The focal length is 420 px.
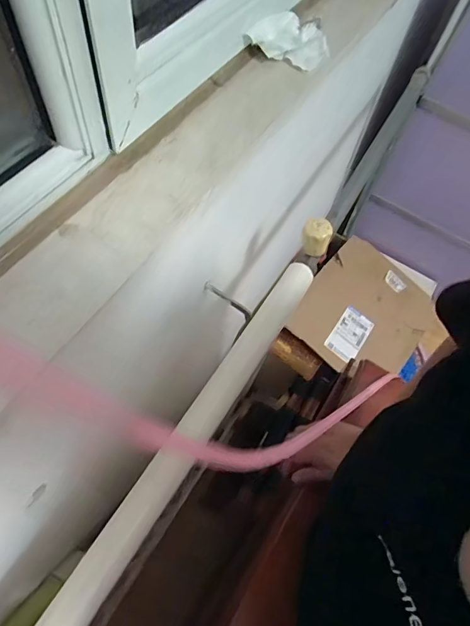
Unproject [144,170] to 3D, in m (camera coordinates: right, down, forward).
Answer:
(-0.092, -0.146, 0.429)

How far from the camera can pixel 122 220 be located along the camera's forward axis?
40.0 centimetres

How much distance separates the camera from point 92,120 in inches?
14.87

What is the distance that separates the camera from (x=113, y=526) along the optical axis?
47.0 cm

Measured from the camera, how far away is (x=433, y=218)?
3.988 ft

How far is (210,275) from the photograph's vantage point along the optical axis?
571 millimetres

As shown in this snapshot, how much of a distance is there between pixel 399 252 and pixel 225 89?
978mm

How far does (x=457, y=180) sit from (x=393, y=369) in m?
0.522

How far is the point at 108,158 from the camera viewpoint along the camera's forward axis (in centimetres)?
41.5

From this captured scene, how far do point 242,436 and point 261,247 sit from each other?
1.784ft

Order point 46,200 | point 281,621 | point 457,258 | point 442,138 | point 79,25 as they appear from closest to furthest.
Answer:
1. point 79,25
2. point 46,200
3. point 281,621
4. point 442,138
5. point 457,258

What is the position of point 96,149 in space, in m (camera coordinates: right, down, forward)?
(-0.132, -0.156, 0.400)

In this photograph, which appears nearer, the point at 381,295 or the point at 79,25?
the point at 79,25

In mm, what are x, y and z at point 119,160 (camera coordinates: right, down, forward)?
(-117, -155, 426)

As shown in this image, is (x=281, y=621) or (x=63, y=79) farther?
(x=281, y=621)

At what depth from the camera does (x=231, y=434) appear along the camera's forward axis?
3.744 ft

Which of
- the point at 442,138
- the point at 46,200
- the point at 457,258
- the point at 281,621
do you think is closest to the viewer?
the point at 46,200

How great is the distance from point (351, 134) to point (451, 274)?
23.22 inches

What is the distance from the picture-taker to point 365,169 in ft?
3.777

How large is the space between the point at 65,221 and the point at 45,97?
0.357ft

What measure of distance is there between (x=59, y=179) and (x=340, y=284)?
788 millimetres

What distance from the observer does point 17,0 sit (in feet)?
0.921

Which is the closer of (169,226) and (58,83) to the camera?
(58,83)
